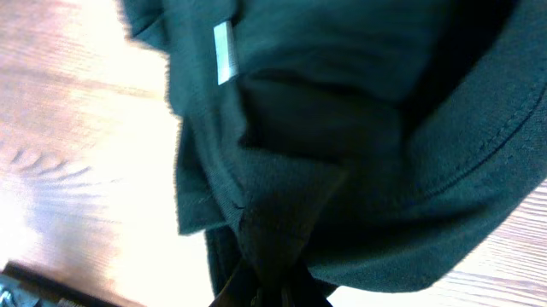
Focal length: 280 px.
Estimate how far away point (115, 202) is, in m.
0.293
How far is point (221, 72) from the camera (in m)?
0.187
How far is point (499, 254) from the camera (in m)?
0.191
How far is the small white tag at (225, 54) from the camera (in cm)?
18.2
